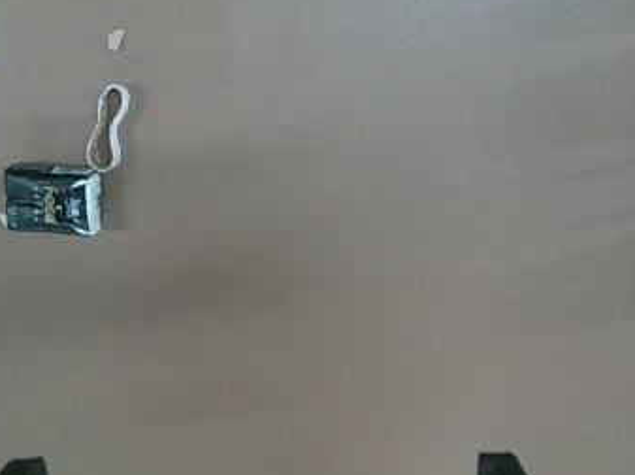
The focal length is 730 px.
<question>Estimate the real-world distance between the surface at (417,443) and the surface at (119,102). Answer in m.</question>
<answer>0.394 m</answer>
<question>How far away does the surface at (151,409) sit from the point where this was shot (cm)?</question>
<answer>66.1 cm</answer>
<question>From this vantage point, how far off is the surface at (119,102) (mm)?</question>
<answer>594 mm</answer>
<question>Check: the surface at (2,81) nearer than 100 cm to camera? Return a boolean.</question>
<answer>True</answer>
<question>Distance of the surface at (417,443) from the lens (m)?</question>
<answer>0.663 m</answer>
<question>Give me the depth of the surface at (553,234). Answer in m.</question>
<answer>0.613 m</answer>
